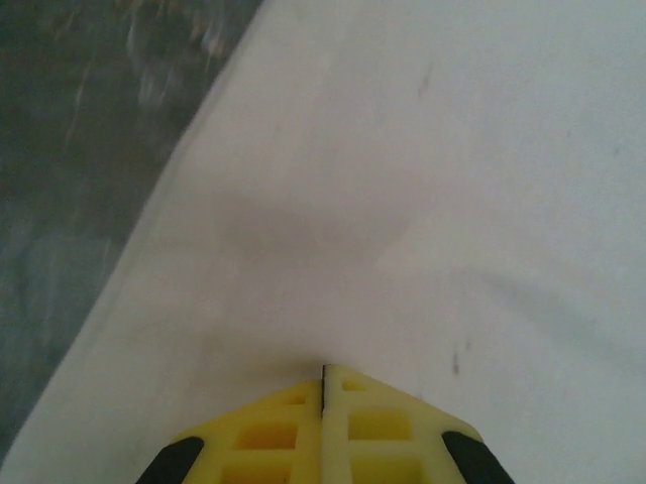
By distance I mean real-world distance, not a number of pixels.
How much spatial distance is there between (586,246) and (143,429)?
130 millimetres

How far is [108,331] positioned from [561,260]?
0.401 ft

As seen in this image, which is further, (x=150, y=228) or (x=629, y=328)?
(x=629, y=328)

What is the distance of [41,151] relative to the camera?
0.083 m

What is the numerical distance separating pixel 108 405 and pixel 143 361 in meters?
0.012

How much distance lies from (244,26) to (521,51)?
0.261ft

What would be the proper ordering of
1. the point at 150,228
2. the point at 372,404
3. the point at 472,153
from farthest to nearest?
the point at 472,153 > the point at 150,228 > the point at 372,404

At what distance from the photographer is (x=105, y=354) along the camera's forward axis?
3.36 inches

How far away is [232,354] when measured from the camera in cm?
9.2

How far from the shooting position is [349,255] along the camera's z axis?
100mm

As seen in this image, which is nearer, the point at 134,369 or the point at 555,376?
the point at 134,369

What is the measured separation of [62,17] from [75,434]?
8.9 centimetres

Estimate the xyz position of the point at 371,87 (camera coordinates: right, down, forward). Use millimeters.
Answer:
(14, -40, 103)

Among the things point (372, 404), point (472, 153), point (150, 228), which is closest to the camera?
point (372, 404)

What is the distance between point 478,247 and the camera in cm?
10.9

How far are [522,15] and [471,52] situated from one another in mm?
22

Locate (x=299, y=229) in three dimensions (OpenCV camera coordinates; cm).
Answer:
(-0.5, -0.3, 9.7)

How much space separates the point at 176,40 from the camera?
0.091 meters

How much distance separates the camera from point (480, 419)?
0.355ft

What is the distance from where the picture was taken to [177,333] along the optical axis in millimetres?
89

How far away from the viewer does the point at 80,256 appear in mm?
85

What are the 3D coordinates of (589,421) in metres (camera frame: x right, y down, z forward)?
(0.081, 0.054, 0.118)
